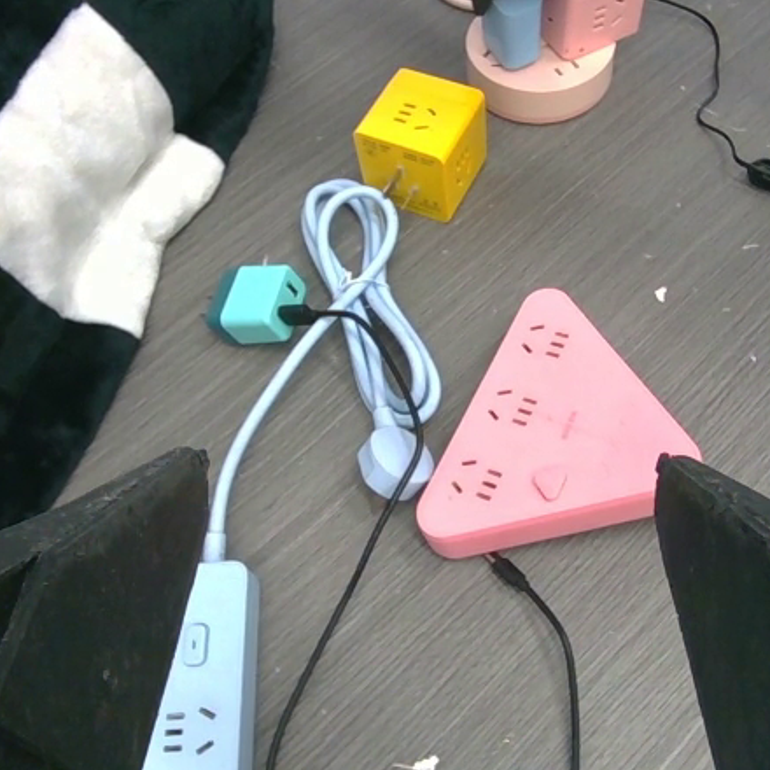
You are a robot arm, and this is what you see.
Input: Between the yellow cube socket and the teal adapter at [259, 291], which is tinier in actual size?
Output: The teal adapter.
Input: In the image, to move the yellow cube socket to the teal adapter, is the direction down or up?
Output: Down.
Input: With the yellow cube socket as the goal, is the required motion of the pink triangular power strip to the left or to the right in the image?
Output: Left.
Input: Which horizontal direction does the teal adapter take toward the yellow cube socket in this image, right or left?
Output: Right.
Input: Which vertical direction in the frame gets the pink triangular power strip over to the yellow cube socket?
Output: Up.
